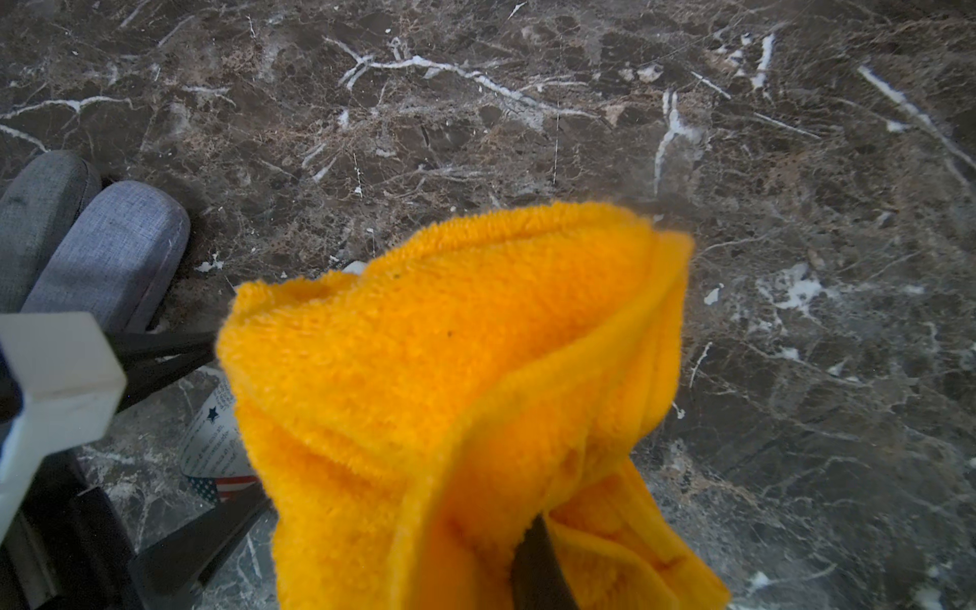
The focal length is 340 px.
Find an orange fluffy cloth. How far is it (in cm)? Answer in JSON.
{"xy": [452, 388], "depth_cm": 6.6}
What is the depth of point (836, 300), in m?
0.193
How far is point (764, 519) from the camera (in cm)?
18.1
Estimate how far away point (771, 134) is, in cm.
21.5
